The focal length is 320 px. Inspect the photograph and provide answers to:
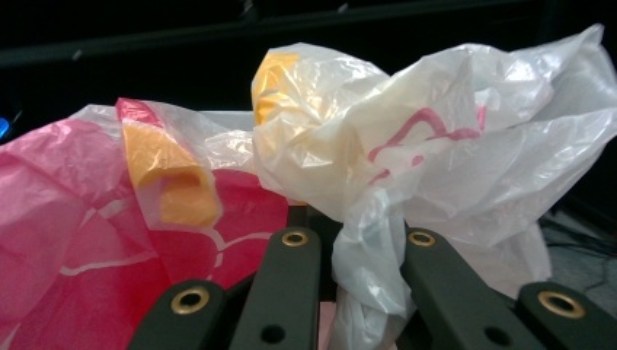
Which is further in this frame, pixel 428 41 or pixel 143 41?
pixel 428 41

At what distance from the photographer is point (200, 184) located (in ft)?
0.550

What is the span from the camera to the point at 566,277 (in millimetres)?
1279

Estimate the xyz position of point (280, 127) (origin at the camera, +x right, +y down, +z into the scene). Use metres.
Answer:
(-0.009, -0.016, 0.108)

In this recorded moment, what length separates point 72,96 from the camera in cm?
102.9

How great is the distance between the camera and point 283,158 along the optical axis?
0.103m

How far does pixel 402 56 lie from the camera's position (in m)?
1.215

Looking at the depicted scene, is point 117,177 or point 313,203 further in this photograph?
point 117,177

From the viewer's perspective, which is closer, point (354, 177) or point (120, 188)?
point (354, 177)

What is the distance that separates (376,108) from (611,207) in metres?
1.704

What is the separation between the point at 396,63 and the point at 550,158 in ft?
3.928

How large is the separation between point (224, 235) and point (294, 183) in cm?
8.9

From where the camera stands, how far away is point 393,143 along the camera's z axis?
97mm

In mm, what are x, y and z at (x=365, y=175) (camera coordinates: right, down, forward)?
(18, 0, 96)

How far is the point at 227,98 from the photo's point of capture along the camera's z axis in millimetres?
1156

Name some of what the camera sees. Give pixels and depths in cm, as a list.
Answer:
- bag (371,276): 7.5 cm

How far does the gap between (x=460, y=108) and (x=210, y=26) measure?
3.576 ft

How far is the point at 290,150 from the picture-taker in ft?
0.332
